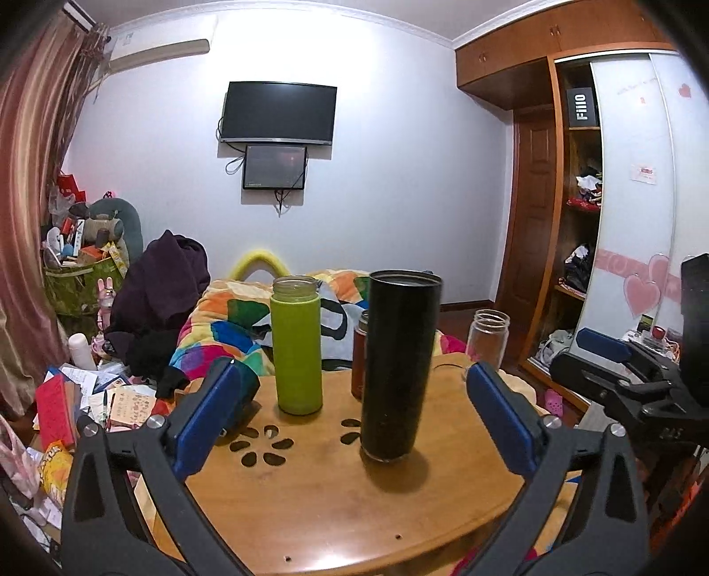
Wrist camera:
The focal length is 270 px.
Prompt: Tell me how far into the scene point column 551, row 255 sits, measured from the camera. Measure in meters. Return JSON.
Response: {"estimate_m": 1.268}

Prompt: I'd like the distance from the camera to the green bottle at pixel column 295, row 345. Measure in meters. Return JSON.
Response: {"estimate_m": 0.314}

Prompt: Has the black cup at pixel column 398, row 367 got more than 0.4 meters of space between it and the camera? Return JSON.
Response: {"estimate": false}

Prompt: Calculate the distance from the green bottle at pixel column 295, row 345 to the wooden table at pixel column 336, row 509. Measure in meters. Return JSON.
Response: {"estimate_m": 0.194}

Prompt: How far apart are the black cup at pixel column 398, row 367 and point column 348, row 455 in real space, point to point? Measure in meters. Return JSON.
Response: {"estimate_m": 0.145}

Prompt: The wooden table at pixel column 336, row 509 — depth? Measure in meters. Return JSON.
Response: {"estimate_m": 0.197}

